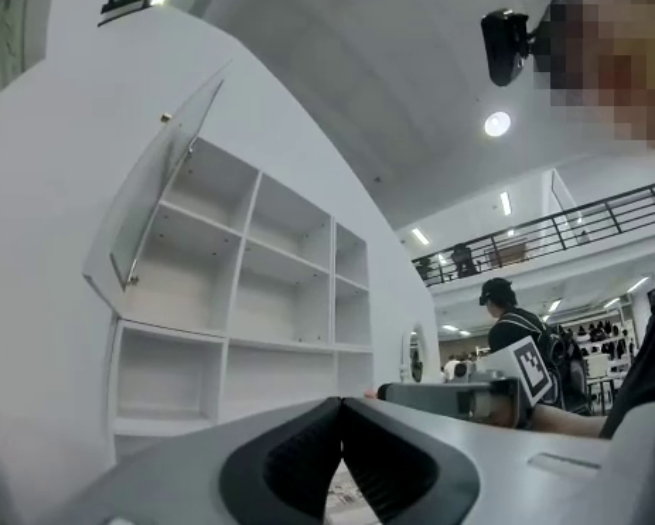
- the spot at <326, 222> or the spot at <299, 377> in front: spot at <299, 377>
- estimated depth of the door at <163, 183> (m): 0.461
- sensor-to-spot at <317, 139> distance (m): 1.792
- the spot at <378, 244> depth estimate (m): 1.982
- distance camera to the spot at <382, 225> (m): 2.181
- which nearer the spot at <365, 355> or the spot at <170, 297>: spot at <170, 297>
